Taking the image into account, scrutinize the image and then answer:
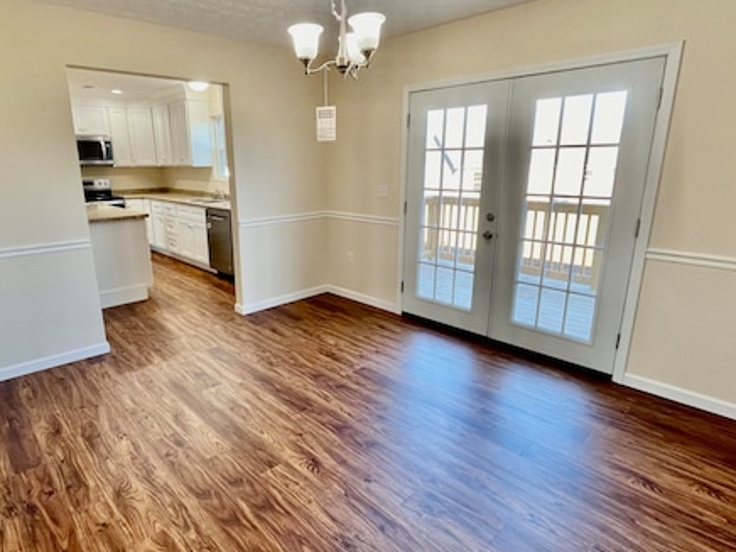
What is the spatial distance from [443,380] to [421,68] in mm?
2441

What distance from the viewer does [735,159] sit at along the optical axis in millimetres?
2530

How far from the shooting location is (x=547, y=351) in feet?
11.1

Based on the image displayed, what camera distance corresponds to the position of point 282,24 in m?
3.28

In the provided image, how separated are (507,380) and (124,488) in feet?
7.75

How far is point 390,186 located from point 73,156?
2.51 meters

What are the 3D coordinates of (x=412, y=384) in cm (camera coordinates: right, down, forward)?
(28, 72, 302)

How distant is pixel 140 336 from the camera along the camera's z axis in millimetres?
3658

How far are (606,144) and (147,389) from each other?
10.8 feet

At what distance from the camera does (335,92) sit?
171 inches

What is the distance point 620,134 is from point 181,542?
314 centimetres

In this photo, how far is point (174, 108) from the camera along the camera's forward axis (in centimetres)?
619

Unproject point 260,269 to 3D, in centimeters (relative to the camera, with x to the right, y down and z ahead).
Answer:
(-106, -7, 429)

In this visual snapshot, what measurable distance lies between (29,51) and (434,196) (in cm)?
300

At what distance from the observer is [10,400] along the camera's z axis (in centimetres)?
261

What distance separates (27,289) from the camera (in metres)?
2.87

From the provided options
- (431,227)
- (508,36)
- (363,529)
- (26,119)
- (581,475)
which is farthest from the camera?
(431,227)

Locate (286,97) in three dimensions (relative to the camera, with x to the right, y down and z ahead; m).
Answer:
(-0.78, -1.65, 4.10)

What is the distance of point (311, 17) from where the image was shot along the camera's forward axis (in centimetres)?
313

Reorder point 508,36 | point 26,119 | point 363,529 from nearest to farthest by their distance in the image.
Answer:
point 363,529 < point 26,119 < point 508,36

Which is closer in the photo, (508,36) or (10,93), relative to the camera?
(10,93)

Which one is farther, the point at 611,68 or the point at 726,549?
the point at 611,68

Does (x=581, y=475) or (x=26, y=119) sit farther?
(x=26, y=119)
